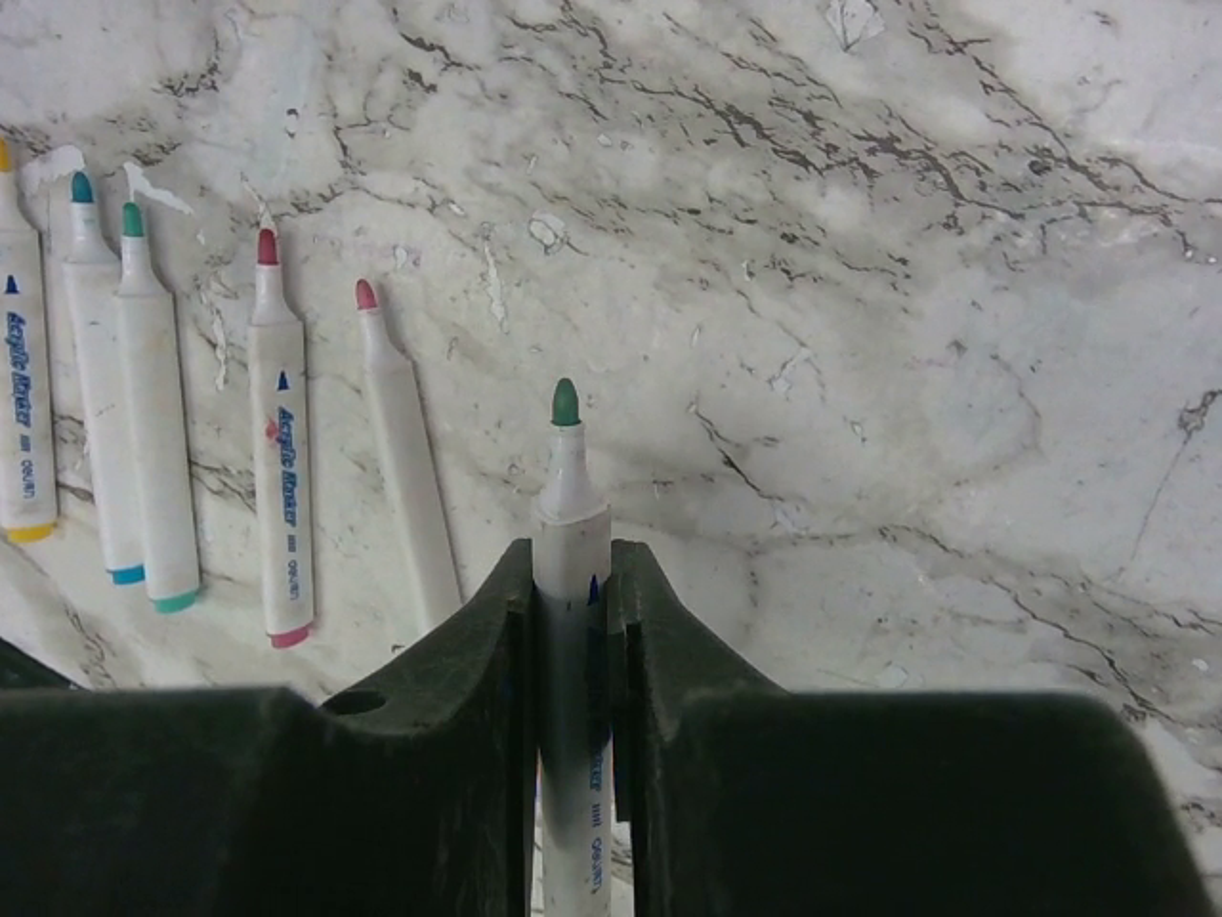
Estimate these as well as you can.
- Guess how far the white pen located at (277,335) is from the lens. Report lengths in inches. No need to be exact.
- 7 inches
